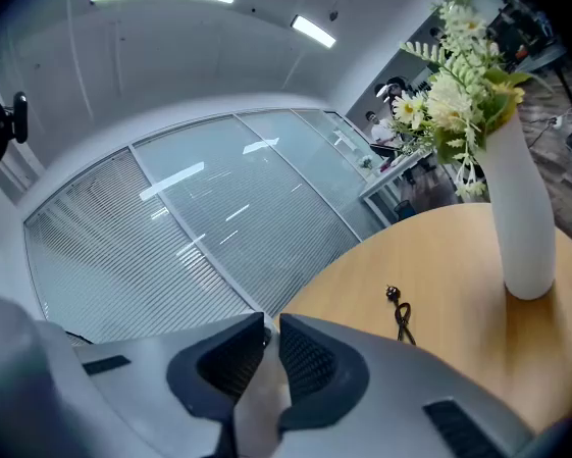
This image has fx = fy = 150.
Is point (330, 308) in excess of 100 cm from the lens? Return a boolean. false
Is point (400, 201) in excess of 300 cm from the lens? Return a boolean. false
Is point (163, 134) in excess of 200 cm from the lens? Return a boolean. false
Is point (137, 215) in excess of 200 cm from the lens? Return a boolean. false
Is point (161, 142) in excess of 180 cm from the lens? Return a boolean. false
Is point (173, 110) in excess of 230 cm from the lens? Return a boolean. false
